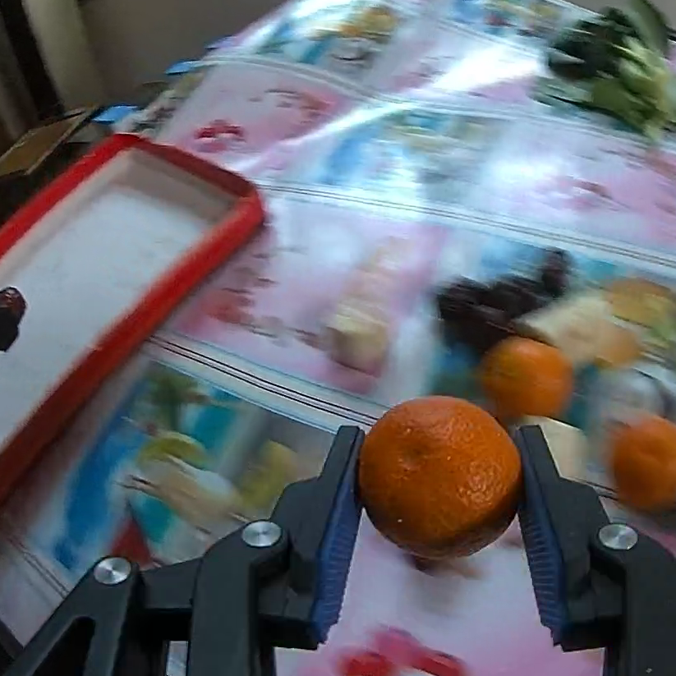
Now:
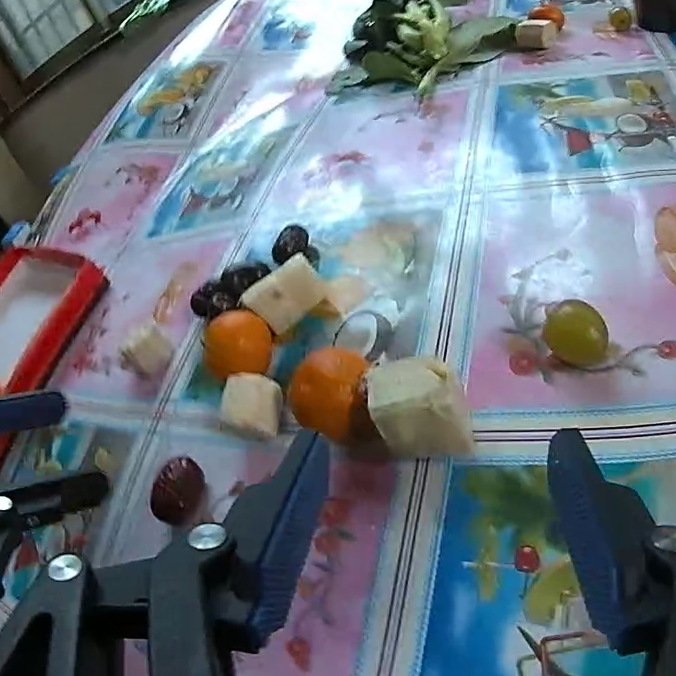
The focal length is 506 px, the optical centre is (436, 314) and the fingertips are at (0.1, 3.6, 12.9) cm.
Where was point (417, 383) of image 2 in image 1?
out of view
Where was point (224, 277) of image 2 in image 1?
[493, 286]
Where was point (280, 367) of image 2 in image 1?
[571, 412]
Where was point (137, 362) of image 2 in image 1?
[354, 348]
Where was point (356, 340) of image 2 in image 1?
[631, 400]
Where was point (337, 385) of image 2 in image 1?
[670, 458]
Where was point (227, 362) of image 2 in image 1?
[525, 396]
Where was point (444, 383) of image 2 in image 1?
out of view
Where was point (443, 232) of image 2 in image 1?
out of view
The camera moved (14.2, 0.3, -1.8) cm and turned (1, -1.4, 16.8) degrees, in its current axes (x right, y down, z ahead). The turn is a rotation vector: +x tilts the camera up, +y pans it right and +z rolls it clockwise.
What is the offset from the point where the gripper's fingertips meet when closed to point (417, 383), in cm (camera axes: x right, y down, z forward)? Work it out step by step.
Same point in image 1: out of view, so can't triangulate
Depth by eye ≈ 16.8 cm
Right of the camera = (x - centre x) × depth / focal length = (417 - 436) × 16.8 / 506 = -0.6 cm
Down from the camera = (y - centre y) × depth / focal length = (383 - 314) × 16.8 / 506 = 2.3 cm
Offset = (right, down, depth) - fingertips = (-0.6, 2.3, 16.8) - (0.1, 3.6, 12.9) = (-0.7, -1.3, 3.9) cm
Is that point where the fingertips would close? no
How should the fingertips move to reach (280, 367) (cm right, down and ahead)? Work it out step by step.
Same point in image 1: (571, 412)
Lens distortion: small
Corrected for the turn = (571, 412) rotated by (-1, 1.4, -16.8) degrees = (609, 376)
Shift in x = 609 - 280 = 329 px
Pixels from centre = 609 - 436 = 173 px
Depth = (focal length × move right - pixels from centre × move ahead) / shift = (506 × 14.2 - 173 × (-1.8)) / 329 = (7185.2 - (-311.4)) / 329 = 7496.6 / 329 = 22.8 cm
Right of the camera ≈ -7.3 cm
Down from the camera ≈ 2.5 cm
Offset = (right, down, depth) - fingertips = (-7.3, 2.5, 22.8) - (0.1, 3.6, 12.9) = (-7.4, -1.1, 9.9) cm
Is that point where the fingertips would close? no
